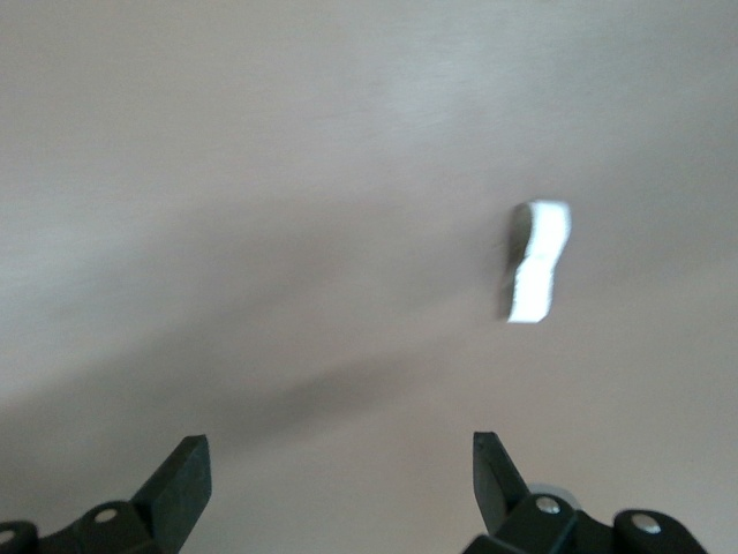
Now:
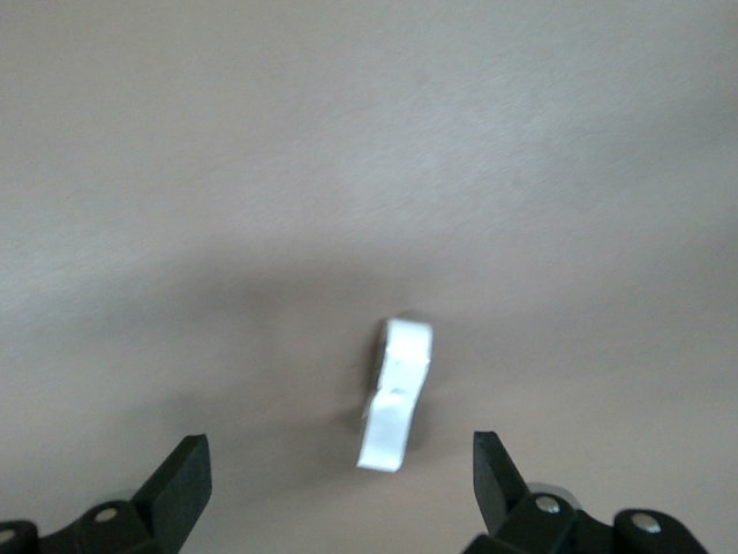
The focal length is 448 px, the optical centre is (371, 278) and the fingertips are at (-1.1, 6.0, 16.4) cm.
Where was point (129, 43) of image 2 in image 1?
out of view
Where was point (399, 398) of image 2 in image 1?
[542, 262]
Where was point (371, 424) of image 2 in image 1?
[517, 287]
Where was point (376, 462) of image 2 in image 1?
[523, 317]
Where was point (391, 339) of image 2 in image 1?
[536, 214]
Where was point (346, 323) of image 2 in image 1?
[488, 210]
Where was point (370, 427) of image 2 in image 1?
[517, 290]
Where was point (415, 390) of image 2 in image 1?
[557, 252]
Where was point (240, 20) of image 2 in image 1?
out of view
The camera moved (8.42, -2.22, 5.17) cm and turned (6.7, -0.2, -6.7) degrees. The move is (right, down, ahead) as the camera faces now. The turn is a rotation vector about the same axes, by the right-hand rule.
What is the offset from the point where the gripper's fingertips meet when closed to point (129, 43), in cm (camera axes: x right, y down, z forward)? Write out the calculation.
Same point in image 1: out of view, so can't triangulate
Depth ≈ 19.1 cm
Right of the camera ≈ -10.5 cm
Down from the camera ≈ -10.2 cm
From the fingertips = (right, down, depth) - fingertips = (-10.5, -10.2, 19.1) - (-1.1, 6.0, 16.4) = (-9.4, -16.2, 2.7) cm
Would the fingertips close on that exact spot? no
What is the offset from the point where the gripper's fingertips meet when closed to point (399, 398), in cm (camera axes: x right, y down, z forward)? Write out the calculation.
Same point in image 1: (542, 262)
Lens distortion: small
With the camera's turn undone = (542, 262) rotated by (-6.7, 0.2, 6.7) degrees = (542, 335)
Parallax in x = 542 - 399 = 143 px
Pixels from centre = 542 - 371 = 171 px
Depth = (focal length · move right - pixels from centre · move ahead) / parallax = (448 · 8.42 - 171 · 5.17) / 143 = (3772.16 - 884.07) / 143 = 2888.09 / 143 = 20.2 cm
Right of the camera = (x - centre x) · depth / focal length = (399 - 371) · 20.2 / 448 = 1.3 cm
Down from the camera = (y - centre y) · depth / focal length = (398 - 278) · 20.2 / 448 = 5.4 cm
From the fingertips = (right, down, depth) - fingertips = (1.3, 5.4, 20.2) - (-1.1, 6.0, 16.4) = (2.4, -0.6, 3.8) cm
Would the fingertips close on that exact spot? no
